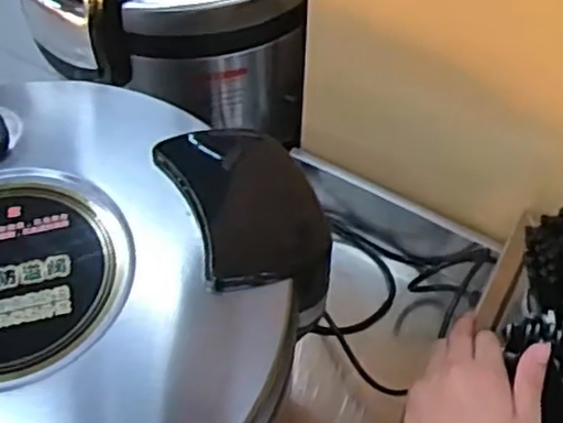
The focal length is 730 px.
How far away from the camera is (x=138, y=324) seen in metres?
0.853

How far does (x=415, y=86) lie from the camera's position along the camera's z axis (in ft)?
2.511

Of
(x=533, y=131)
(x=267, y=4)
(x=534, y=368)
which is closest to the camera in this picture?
(x=534, y=368)

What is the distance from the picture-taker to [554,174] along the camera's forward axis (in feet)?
2.586

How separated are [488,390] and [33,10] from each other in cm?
63.8

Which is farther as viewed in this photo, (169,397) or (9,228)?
(169,397)

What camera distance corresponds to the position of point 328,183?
1018 millimetres

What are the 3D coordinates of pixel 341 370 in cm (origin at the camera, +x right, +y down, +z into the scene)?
(7.1, 18.9, 86.4)

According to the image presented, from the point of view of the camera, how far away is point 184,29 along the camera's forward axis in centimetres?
82.3

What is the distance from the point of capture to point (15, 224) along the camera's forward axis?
0.580m

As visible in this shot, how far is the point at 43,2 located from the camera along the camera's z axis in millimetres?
836

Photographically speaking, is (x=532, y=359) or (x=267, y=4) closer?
(x=532, y=359)

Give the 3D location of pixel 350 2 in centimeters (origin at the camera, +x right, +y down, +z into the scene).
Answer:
(6.5, -19.6, 69.2)

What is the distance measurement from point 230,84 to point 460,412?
1.801 feet

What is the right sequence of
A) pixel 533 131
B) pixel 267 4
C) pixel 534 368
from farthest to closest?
1. pixel 267 4
2. pixel 533 131
3. pixel 534 368

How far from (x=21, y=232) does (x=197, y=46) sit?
1.195ft

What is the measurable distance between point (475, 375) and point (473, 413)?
0.032m

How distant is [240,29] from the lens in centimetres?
84.9

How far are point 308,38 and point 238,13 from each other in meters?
0.094

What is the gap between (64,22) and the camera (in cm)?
87.1

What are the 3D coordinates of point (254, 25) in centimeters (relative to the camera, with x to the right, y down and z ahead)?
(-3.1, -21.5, 85.3)

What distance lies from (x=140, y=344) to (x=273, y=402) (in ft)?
1.142

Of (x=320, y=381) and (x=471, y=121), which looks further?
(x=320, y=381)
